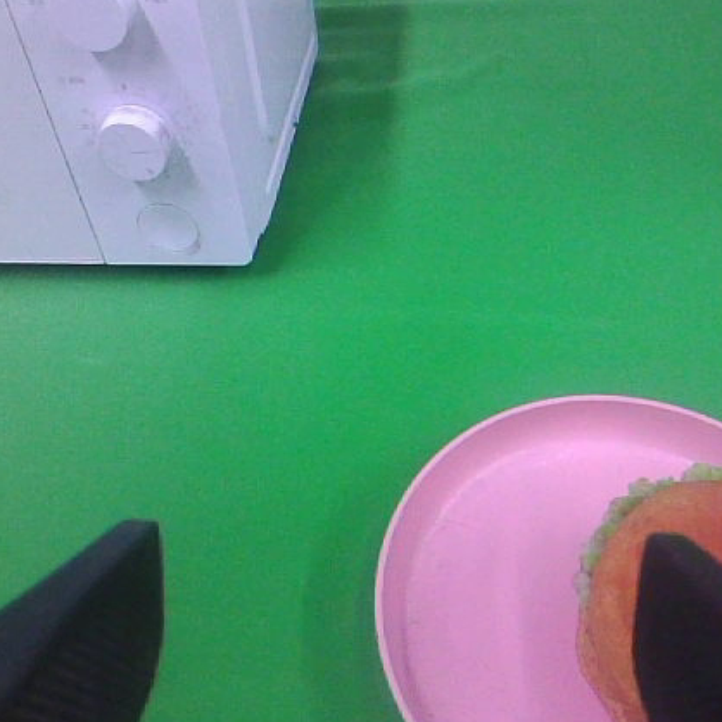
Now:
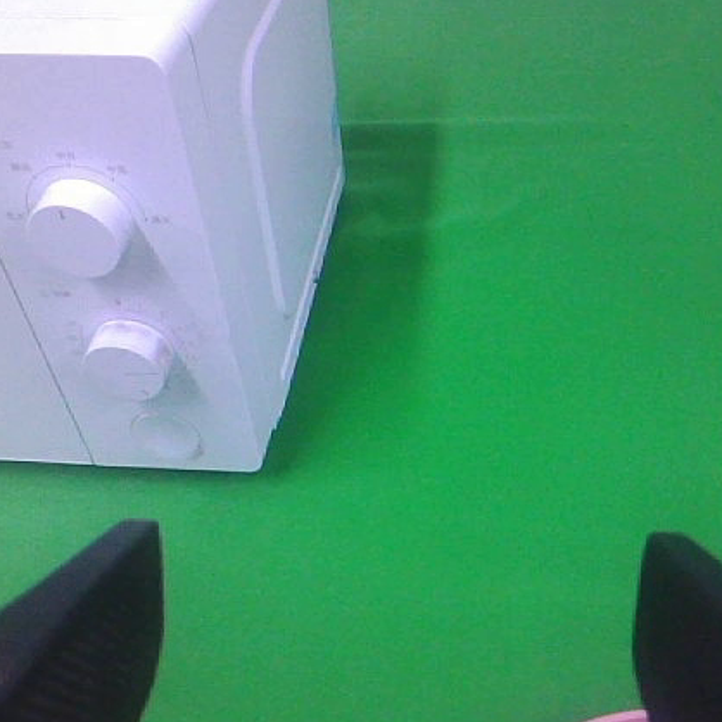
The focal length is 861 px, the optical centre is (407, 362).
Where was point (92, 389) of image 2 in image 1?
[102, 181]
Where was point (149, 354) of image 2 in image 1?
[152, 132]
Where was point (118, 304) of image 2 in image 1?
[124, 89]
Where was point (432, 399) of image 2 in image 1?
[402, 215]
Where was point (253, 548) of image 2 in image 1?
[248, 326]
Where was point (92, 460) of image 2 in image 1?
[103, 259]
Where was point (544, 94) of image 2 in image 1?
out of view
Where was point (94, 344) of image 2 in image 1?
[104, 125]
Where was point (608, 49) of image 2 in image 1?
out of view
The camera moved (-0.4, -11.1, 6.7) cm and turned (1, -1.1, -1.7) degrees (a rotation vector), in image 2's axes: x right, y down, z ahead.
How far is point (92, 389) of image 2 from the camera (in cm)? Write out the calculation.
Same point in image 1: (102, 181)
Lens distortion: small
Corrected for the turn = (102, 181) rotated by (-1, 1.1, 1.7) degrees = (127, 189)
Shift in y = 189 - 389 = -200 px
Pixels from centre = 189 - 362 = -173 px
Depth = (focal length * move down - pixels from centre * move ahead) / shift = (861 * (-11.1) - (-173) * 6.7) / (-200) = (-9557.1 - (-1159.1)) / (-200) = -8398 / (-200) = 42.0 cm
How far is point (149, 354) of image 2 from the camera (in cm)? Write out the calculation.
Same point in image 1: (152, 132)
Lens distortion: small
Corrected for the turn = (152, 132) rotated by (-1, 1.1, 1.7) degrees = (178, 142)
Shift in y = 142 - 354 = -212 px
Pixels from centre = 142 - 362 = -220 px
Depth = (focal length * move down - pixels from centre * move ahead) / shift = (861 * (-11.1) - (-220) * 6.7) / (-212) = (-9557.1 - (-1474)) / (-212) = -8083.1 / (-212) = 38.1 cm
